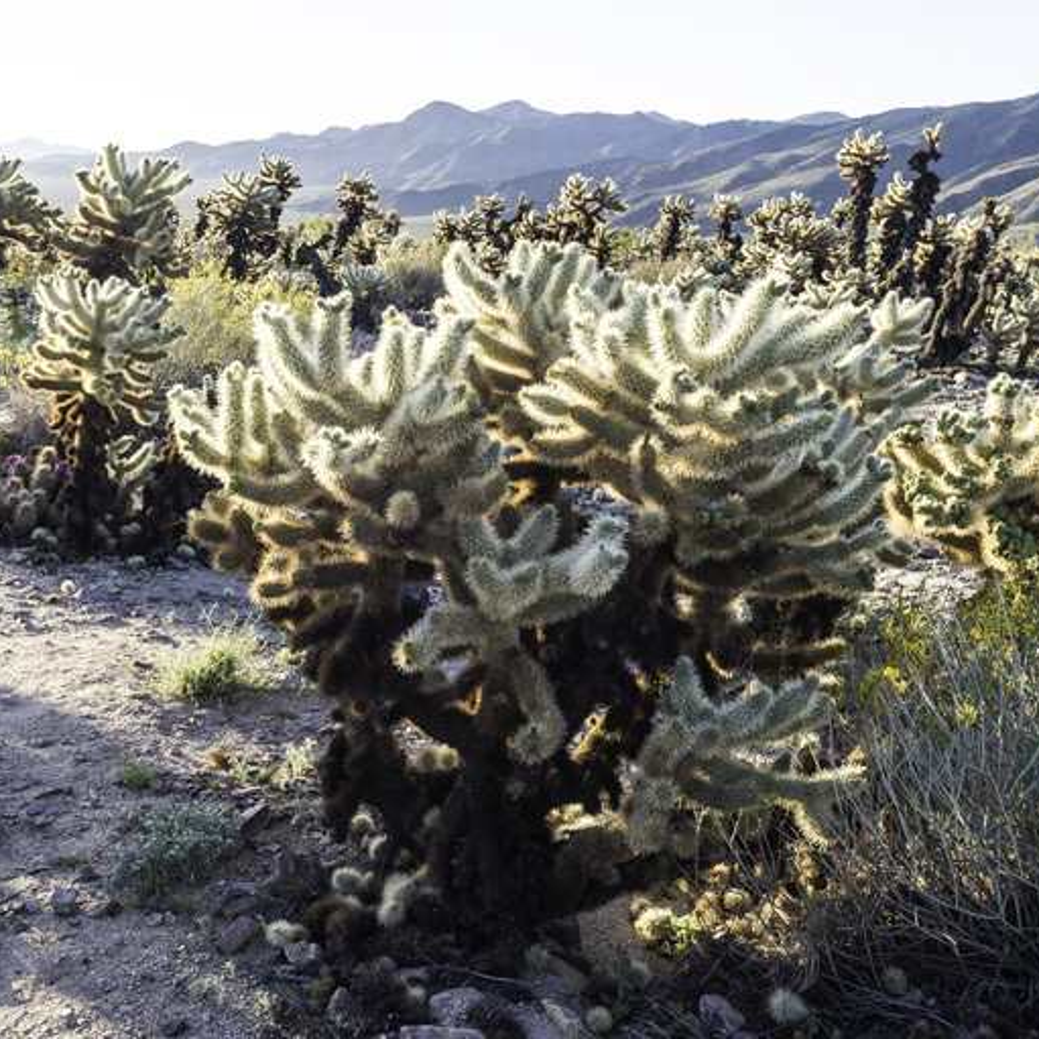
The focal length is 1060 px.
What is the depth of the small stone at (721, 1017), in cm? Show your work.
Edge pixels: (701, 996), (740, 1032)
True size ≈ 16.0 cm
Apparent size = √((740 - 701)² + (1032 - 996)²) = 53 px
Depth = focal length · true size / apparent size = 1060 · 16.0 / 53 = 320.0 cm
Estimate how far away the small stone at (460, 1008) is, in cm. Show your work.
Edge pixels: (428, 1008), (485, 1001)
True size ≈ 17.2 cm
Apparent size = √((485 - 428)² + (1008 - 1001)²) = 57 px
Depth = focal length · true size / apparent size = 1060 · 17.2 / 57 = 319.9 cm
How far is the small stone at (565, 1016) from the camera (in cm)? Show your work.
Edge pixels: (543, 997), (585, 1038)
True size ≈ 17.4 cm
Apparent size = √((585 - 543)² + (1038 - 997)²) = 59 px
Depth = focal length · true size / apparent size = 1060 · 17.4 / 59 = 312.6 cm
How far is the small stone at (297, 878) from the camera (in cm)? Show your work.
Edge pixels: (267, 882), (327, 882)
True size ≈ 21.3 cm
Apparent size = 327 - 267 = 60 px
Depth = focal length · true size / apparent size = 1060 · 21.3 / 60 = 376.3 cm
